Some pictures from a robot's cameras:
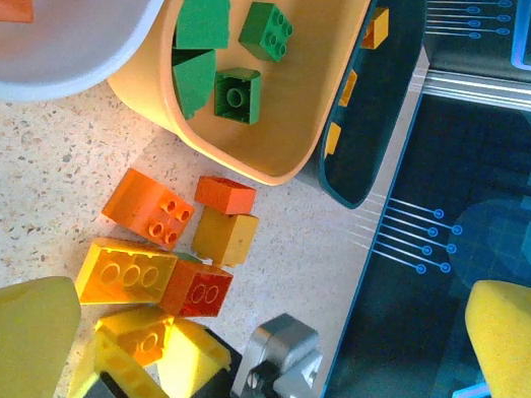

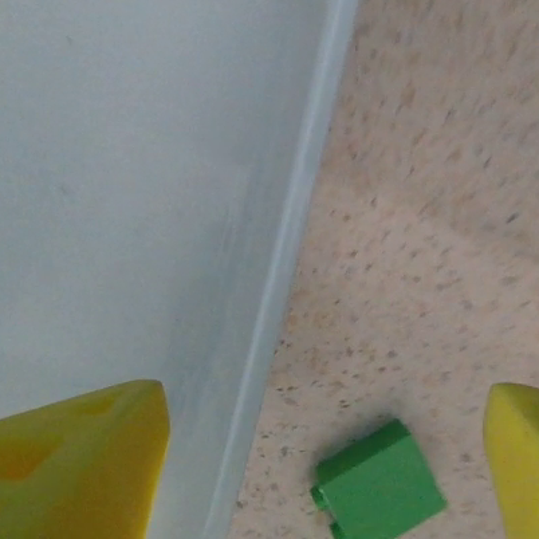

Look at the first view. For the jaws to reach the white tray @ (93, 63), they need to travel 6 centimeters left, 4 centimeters up and 6 centimeters forward.
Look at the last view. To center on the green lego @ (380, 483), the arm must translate right.
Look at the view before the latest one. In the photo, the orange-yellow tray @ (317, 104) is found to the right of the gripper.
